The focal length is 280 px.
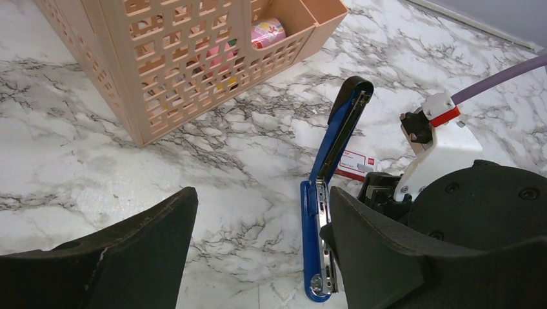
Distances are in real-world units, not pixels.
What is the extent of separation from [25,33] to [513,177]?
1.543 feet

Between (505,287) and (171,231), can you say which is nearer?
(505,287)

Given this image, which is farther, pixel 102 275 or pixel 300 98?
pixel 300 98

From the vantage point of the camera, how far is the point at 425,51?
557 millimetres

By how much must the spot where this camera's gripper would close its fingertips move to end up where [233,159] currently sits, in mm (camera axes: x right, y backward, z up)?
(-48, -215, 17)

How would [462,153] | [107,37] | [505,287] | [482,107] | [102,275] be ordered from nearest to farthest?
[505,287] → [102,275] → [107,37] → [462,153] → [482,107]

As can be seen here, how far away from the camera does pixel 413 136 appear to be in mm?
210

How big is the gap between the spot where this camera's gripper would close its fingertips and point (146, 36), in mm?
125

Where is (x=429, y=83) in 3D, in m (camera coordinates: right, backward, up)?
(0.295, -0.535, 0.144)

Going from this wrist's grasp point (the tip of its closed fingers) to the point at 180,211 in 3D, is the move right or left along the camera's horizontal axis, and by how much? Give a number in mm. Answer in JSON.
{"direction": "left", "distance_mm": 34}

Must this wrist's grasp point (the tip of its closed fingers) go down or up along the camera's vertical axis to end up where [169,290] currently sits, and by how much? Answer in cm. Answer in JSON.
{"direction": "down", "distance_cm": 3.3}

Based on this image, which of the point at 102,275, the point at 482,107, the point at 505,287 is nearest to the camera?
the point at 505,287

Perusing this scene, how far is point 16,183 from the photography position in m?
0.281

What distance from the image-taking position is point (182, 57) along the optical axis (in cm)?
22.4

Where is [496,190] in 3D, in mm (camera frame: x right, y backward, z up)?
(97, -122, -14)

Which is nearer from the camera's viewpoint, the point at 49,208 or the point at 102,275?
the point at 102,275

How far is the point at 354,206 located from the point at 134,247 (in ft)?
0.257

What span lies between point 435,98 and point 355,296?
0.510 ft

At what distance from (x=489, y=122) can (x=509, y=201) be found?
22.32 inches

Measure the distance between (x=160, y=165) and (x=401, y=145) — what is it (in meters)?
0.375

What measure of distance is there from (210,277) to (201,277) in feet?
0.033

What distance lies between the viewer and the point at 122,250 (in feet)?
0.247

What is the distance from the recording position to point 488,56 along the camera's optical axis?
63.0cm

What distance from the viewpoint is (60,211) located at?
0.287 m

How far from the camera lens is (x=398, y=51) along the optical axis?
20.88 inches

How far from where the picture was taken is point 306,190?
37.5cm

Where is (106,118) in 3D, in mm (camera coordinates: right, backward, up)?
(-200, -327, 47)
